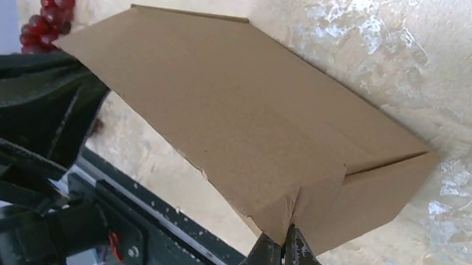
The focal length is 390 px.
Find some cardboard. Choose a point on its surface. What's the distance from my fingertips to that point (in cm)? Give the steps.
Where the fingertips would meet: at (283, 231), depth ≈ 14.9 cm
Cardboard: at (292, 147), depth ≈ 16.6 cm
Ahead = object depth - fingertip depth = 16.6 - 14.9 = 1.7 cm
Right of the fingertips ≈ 0.3 cm
Down from the fingertips ≈ -3.3 cm
Straight-line distance = √(ahead² + right² + down²) = √(1.7² + 0.3² + (-3.3)²) = 3.7 cm
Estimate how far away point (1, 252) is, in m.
0.417
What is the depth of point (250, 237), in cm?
35.9
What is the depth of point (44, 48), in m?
0.468
